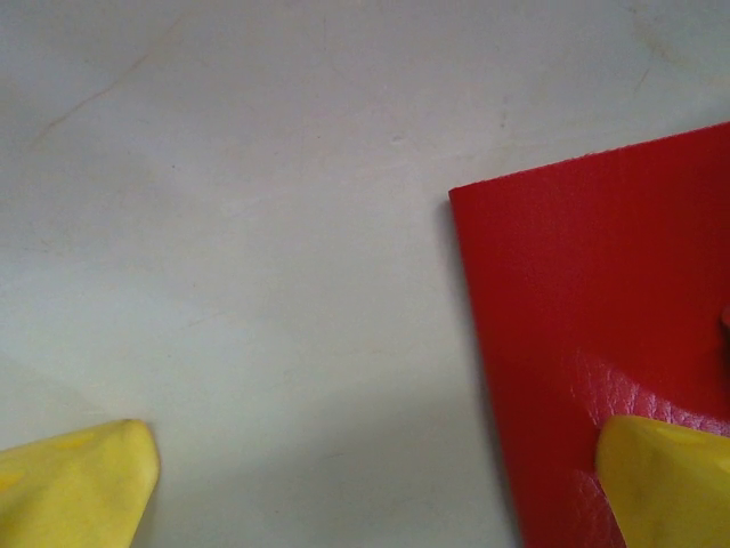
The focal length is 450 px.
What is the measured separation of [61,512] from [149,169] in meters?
0.062

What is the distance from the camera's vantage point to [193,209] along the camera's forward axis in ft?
0.301

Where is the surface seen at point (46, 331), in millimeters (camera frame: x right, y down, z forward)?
(-65, 12, 90)

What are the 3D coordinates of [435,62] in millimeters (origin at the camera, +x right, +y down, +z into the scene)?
(15, -45, 96)

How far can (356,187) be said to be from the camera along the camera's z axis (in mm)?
95

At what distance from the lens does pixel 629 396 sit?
95 millimetres

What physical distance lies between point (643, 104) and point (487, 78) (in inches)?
1.49

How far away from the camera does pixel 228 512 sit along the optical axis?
3.79 inches

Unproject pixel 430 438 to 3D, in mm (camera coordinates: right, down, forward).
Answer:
(15, 37, 101)

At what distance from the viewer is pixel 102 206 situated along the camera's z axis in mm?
90

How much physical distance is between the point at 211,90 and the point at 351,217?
38mm

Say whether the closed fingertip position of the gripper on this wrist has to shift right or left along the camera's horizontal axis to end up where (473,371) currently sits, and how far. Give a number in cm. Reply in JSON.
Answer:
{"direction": "right", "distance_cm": 2.3}

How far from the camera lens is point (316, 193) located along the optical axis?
9.4 cm

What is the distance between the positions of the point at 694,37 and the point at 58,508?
15.6 centimetres

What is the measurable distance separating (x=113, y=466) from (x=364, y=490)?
0.051 metres

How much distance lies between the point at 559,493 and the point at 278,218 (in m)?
0.086

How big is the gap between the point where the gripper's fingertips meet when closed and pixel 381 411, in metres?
0.007

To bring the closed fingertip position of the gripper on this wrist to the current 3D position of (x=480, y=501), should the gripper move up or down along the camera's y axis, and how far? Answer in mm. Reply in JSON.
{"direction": "down", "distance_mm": 18}

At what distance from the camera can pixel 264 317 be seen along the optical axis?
0.095m

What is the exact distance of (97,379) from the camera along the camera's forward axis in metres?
0.091

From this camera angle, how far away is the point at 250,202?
0.305 ft

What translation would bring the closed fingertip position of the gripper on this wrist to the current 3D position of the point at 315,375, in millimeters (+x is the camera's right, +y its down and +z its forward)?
(-12, -13, 3)
